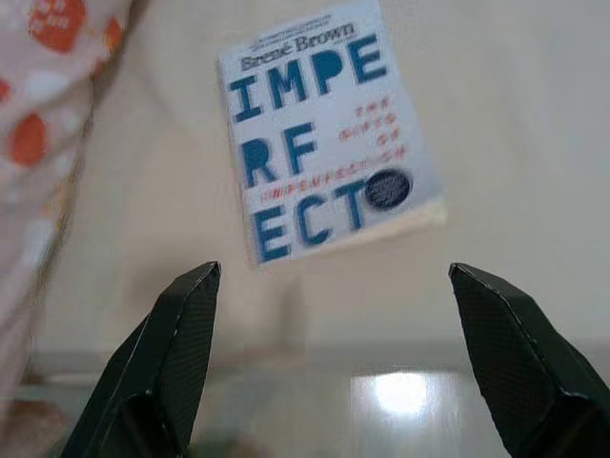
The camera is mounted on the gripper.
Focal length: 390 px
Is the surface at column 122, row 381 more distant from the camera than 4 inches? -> No.
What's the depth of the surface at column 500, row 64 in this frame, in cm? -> 33.6 centimetres.
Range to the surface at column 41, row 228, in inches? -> 11.8 inches.
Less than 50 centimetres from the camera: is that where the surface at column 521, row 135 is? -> Yes.
